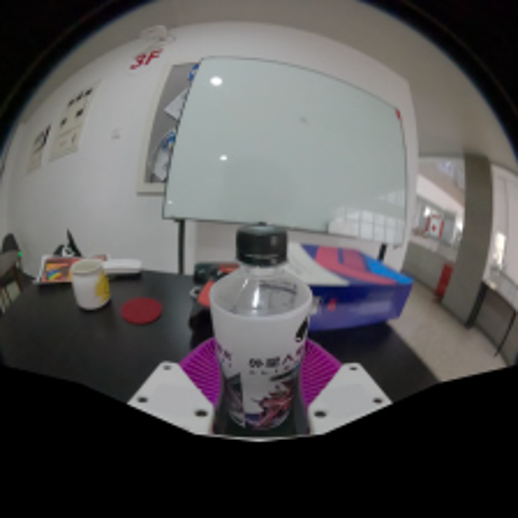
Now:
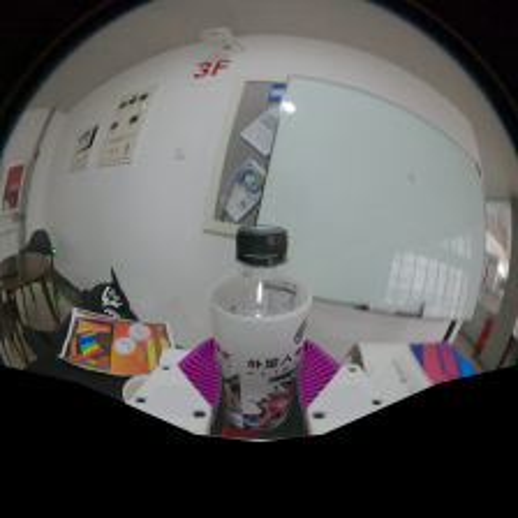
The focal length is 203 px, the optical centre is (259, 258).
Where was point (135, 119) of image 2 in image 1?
[80, 112]
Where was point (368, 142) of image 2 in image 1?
[261, 98]
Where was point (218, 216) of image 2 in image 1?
[148, 179]
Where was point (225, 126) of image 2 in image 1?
[152, 104]
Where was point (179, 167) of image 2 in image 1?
[115, 145]
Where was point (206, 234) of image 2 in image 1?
[139, 196]
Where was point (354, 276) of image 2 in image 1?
[251, 200]
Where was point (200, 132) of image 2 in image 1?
[132, 114]
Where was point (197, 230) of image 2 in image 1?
[132, 194]
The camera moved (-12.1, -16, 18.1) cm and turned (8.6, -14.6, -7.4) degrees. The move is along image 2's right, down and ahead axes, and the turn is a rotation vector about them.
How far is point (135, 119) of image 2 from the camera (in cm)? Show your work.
In image 1: (80, 112)
Lens distortion: too large to triangulate
Estimated depth ≈ 105.5 cm
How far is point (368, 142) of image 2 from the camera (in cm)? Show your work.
In image 1: (261, 98)
Lens distortion: too large to triangulate
Estimated depth ≈ 56.8 cm
